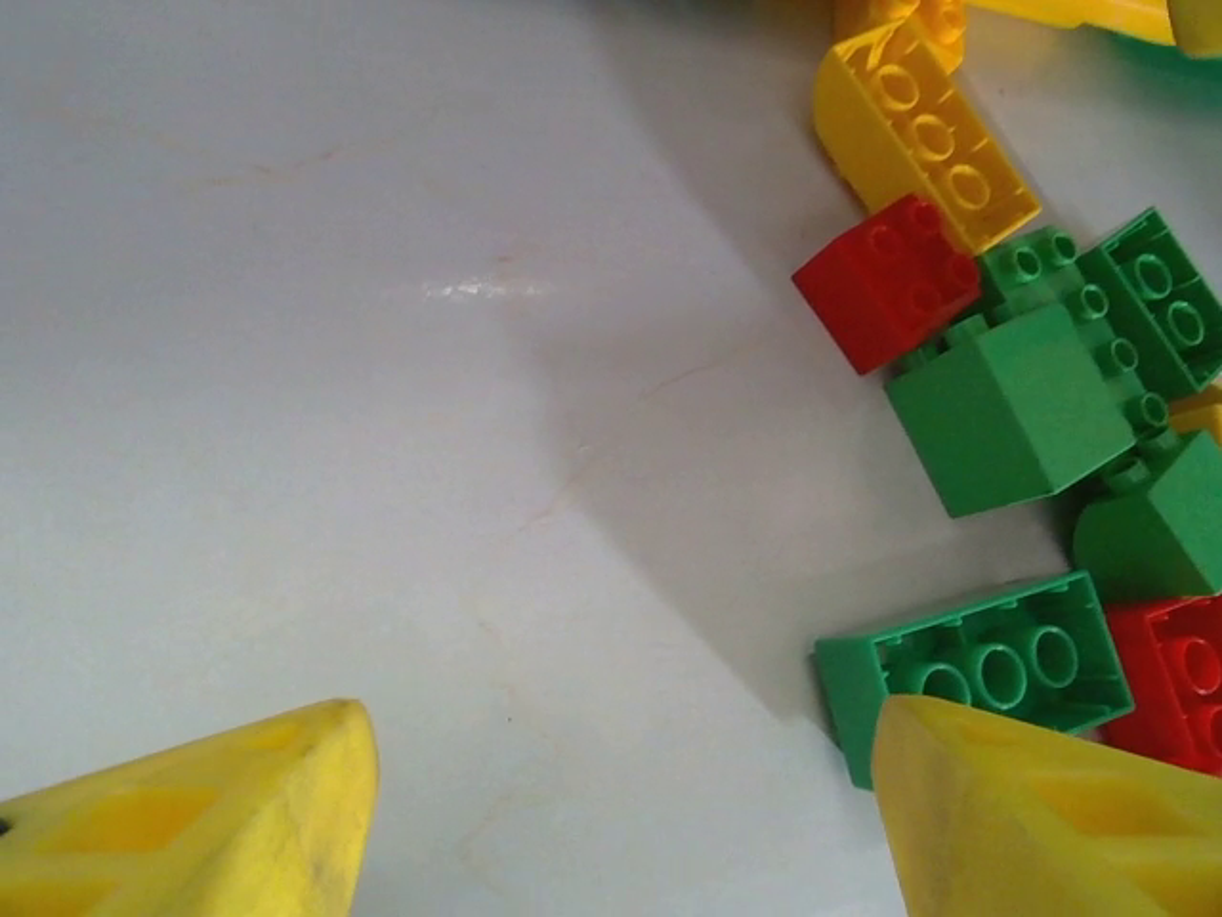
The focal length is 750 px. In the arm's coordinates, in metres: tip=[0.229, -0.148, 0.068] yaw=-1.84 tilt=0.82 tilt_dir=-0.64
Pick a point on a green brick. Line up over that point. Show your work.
Green brick: at (974, 669)
Spot straight below the gripper: (520, 722)
Error right in the picture ≈ 0.091 m
Error up in the picture ≈ 0.009 m
Picture right, in the arm's axes = (cos(yaw), sin(yaw)) = (cos(-1.84), sin(-1.84)) = (-0.266, -0.964)
Picture up, in the arm's axes = (-sin(yaw), cos(yaw)) = (0.964, -0.266)
Move = error right × picture right + error up × picture up = 0.091 × (-0.266, -0.964) + 0.009 × (0.964, -0.266) = (-0.016, -0.090) m
New position = tip + move = (0.229, -0.148) + (-0.016, -0.090) = (0.213, -0.238) m
Distance to move = √((-0.016)² + (-0.090)²) = 0.091 m
Lined up before the move (within 0.02 m)? 0.091 ≥ 0.02, so no
